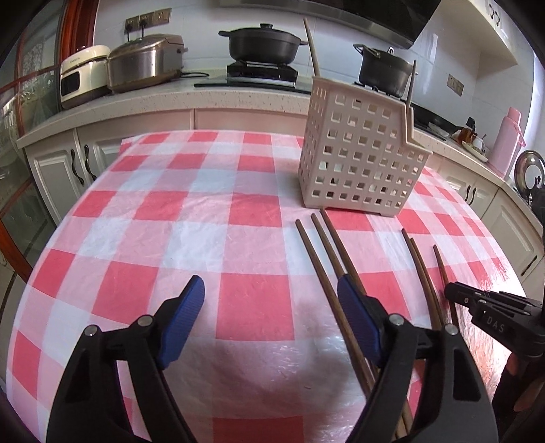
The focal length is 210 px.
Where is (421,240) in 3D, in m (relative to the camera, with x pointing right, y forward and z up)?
(0.202, 0.232, -0.022)

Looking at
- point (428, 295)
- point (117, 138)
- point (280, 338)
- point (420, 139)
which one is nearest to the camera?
point (280, 338)

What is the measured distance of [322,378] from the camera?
0.369ft

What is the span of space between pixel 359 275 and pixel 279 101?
0.362m

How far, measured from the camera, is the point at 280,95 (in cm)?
36.8

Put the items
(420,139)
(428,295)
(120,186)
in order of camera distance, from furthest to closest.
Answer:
(420,139) > (120,186) > (428,295)

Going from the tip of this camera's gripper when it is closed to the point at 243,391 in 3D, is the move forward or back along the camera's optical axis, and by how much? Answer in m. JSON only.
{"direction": "back", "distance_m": 0.029}

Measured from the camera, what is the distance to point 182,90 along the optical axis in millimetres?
368

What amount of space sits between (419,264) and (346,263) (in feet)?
0.325

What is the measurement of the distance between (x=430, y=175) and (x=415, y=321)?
18.68 inches

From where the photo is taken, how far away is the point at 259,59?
0.487 meters

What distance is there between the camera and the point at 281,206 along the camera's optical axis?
24.4cm

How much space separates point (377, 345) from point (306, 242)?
0.475 ft

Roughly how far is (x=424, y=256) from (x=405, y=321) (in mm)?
201

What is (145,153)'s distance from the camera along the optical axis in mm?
321

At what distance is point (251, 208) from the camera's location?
9.30 inches

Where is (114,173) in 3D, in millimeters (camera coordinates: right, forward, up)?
(-257, 266, 84)

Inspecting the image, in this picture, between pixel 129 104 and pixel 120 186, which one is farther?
pixel 129 104

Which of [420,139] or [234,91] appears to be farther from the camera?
[420,139]

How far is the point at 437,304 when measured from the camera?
0.155 m

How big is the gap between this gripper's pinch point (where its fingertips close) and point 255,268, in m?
0.048

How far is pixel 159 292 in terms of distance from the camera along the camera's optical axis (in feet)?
0.477

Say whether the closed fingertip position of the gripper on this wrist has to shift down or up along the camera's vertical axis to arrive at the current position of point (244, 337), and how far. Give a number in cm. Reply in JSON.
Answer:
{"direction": "down", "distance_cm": 4.4}

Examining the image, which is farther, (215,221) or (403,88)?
(403,88)

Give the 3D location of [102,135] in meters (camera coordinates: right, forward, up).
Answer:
(-0.444, 0.381, 0.234)

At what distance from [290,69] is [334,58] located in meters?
0.436

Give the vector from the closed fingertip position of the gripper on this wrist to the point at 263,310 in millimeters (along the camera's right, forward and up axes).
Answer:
(-6, 18, -30)
